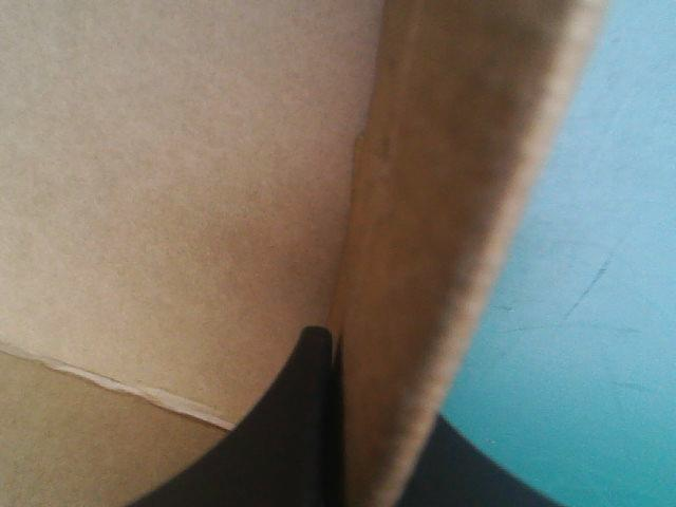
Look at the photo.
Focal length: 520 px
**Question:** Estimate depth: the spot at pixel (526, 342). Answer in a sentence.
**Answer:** Judging by eye, the spot at pixel (526, 342) is 204 mm from the camera.

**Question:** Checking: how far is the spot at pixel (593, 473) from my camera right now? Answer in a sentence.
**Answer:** Seen from the camera, the spot at pixel (593, 473) lies at a depth of 208 mm.

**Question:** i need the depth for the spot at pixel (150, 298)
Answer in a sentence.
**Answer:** The range from the camera to the spot at pixel (150, 298) is 218 mm.

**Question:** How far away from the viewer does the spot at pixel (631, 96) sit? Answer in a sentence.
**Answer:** The spot at pixel (631, 96) is at a depth of 187 mm.

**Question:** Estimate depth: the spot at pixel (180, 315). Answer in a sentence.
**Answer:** Seen from the camera, the spot at pixel (180, 315) lies at a depth of 217 mm.

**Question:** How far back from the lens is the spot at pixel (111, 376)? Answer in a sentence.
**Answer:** From where the picture was taken, the spot at pixel (111, 376) is about 228 mm away.

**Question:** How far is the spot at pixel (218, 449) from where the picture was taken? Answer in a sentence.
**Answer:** The spot at pixel (218, 449) has a depth from the camera of 73 mm.

